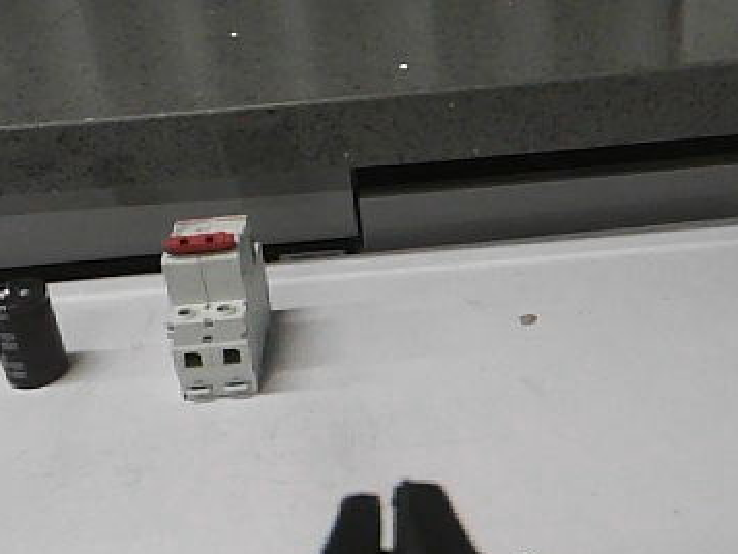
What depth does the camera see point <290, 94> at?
The camera is 0.547 metres from point <290, 94>.
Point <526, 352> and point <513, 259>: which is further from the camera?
That's point <513, 259>.
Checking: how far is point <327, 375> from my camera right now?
Roughly 0.475 metres.
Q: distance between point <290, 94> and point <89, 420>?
Approximately 0.202 metres.
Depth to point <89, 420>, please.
Point <89, 420> sits about 0.461 metres away.
